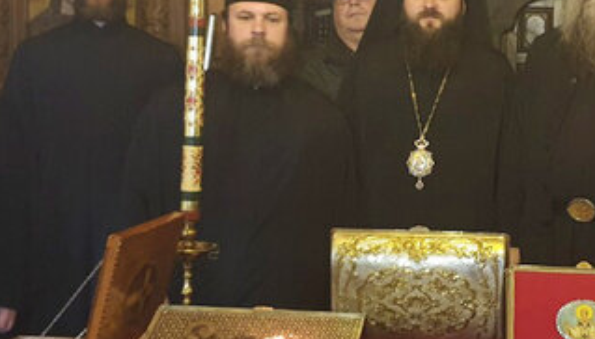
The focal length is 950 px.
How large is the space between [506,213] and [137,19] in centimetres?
193

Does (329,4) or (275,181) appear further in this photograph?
(329,4)

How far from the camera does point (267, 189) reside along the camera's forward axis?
3.72 m

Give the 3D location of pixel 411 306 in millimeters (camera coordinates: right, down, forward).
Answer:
(334, 403, 2796)

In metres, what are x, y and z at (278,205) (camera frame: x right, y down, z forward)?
(-0.07, 0.14, 3.72)

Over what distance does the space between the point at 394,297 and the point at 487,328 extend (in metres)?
0.29

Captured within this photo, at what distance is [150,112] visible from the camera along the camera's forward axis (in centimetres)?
393

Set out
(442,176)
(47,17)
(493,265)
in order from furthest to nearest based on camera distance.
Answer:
1. (47,17)
2. (442,176)
3. (493,265)

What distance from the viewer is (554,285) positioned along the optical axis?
251 centimetres

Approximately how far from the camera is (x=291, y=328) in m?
2.71

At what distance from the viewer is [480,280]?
2758mm

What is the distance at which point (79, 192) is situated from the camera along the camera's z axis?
420 cm

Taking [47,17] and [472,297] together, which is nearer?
[472,297]

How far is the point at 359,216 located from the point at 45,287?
142cm

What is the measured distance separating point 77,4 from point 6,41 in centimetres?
62

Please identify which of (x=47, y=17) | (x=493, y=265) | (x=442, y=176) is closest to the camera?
(x=493, y=265)

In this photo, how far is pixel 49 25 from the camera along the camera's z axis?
180 inches

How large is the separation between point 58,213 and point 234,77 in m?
1.03

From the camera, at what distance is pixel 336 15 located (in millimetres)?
4400

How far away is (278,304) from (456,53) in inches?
46.9

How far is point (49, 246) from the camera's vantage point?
4.26 m

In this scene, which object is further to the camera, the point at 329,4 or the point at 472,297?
the point at 329,4

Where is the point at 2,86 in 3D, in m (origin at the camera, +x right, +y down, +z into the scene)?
(-1.34, -0.38, 4.64)
